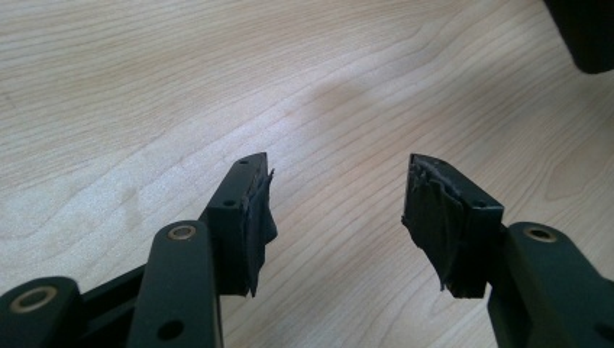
How far back from the spot at pixel (142, 289) is the spot at pixel (28, 80) along the optical axis, in cm? Format: JSON Answer: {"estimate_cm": 6.6}
Distance, the spot at pixel (142, 289) to the spot at pixel (145, 145), in cm? Format: JSON Answer: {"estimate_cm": 8.8}
Work out how far the spot at pixel (87, 302) is from the camera's viewpoint. Measure in cm. Format: JSON Answer: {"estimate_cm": 6.3}
Which one is more distant from the lens: the spot at pixel (145, 145) or the spot at pixel (332, 87)? Format: JSON Answer: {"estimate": "spot at pixel (332, 87)"}
What's the distance between the spot at pixel (348, 86) and the spot at pixel (87, 302), in cm? Format: JSON Answer: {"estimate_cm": 14.2}
What's the range from the camera to the spot at pixel (18, 255), in cm? Format: JSON Answer: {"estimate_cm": 10.6}
Could you tell me how far apart the spot at pixel (332, 87) and the spot at pixel (18, 255) really are, in cm? Format: JSON Answer: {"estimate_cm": 14.5}
